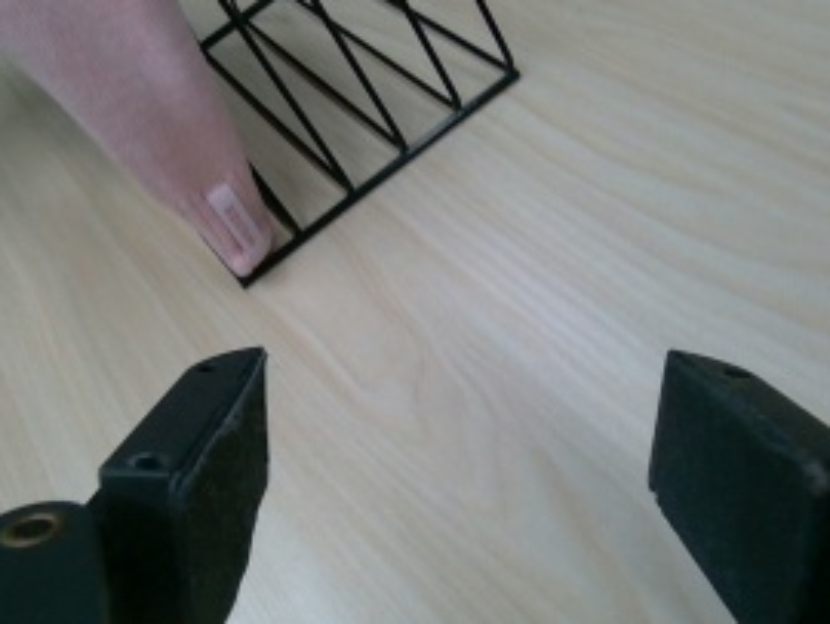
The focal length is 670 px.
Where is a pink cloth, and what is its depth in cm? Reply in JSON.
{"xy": [90, 29], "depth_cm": 21.5}
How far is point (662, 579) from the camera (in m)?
0.188
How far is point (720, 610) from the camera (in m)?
0.180
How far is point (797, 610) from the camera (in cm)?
7.1
